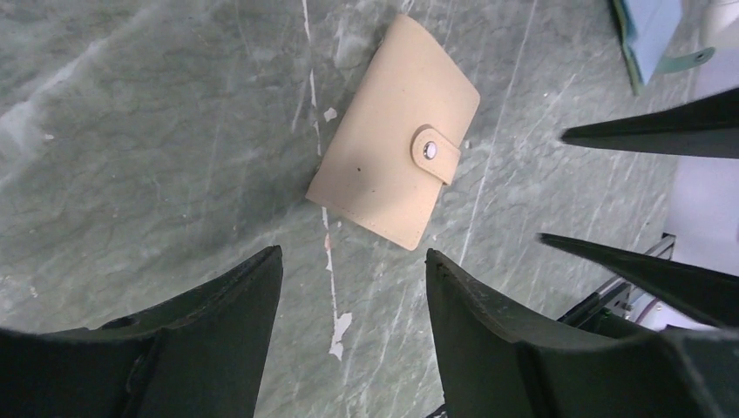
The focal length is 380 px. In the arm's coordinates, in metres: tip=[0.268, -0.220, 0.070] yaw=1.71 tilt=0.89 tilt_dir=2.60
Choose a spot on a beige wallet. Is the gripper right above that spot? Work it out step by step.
Beige wallet: at (391, 158)
Going straight down, the gripper lands at: (287, 223)
Offset right in the picture ≈ 0.049 m
Offset up in the picture ≈ 0.033 m
Picture right, in the arm's axes = (cos(yaw), sin(yaw)) = (cos(1.71), sin(1.71)) = (-0.139, 0.990)
Picture up, in the arm's axes = (-sin(yaw), cos(yaw)) = (-0.990, -0.139)
Move = offset right × picture right + offset up × picture up = 0.049 × (-0.139, 0.990) + 0.033 × (-0.990, -0.139) = (-0.039, 0.044) m
New position = tip + move = (0.268, -0.220) + (-0.039, 0.044) = (0.229, -0.176) m
Distance to move = √((-0.039)² + 0.044²) = 0.059 m
Lined up (within 0.02 m)? 0.059 ≥ 0.02, so no
